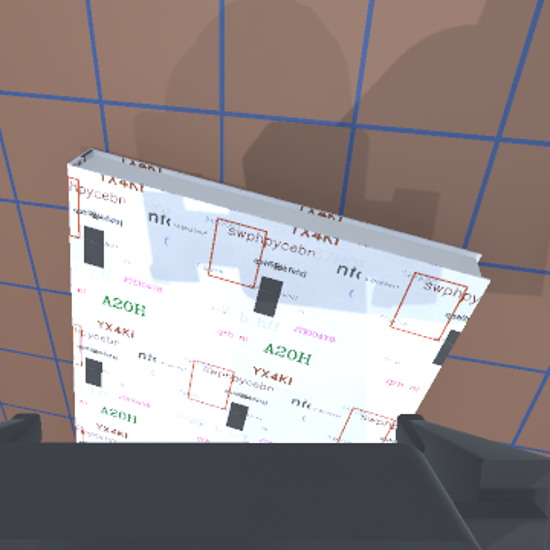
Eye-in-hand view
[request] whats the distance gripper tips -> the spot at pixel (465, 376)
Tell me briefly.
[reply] Distance is 14.0 cm.
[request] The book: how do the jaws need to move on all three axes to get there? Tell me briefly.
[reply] 0.8 cm right, 1.4 cm up and 7.4 cm forward in the hand's frame.
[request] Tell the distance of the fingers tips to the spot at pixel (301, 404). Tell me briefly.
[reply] That's about 9.9 cm.
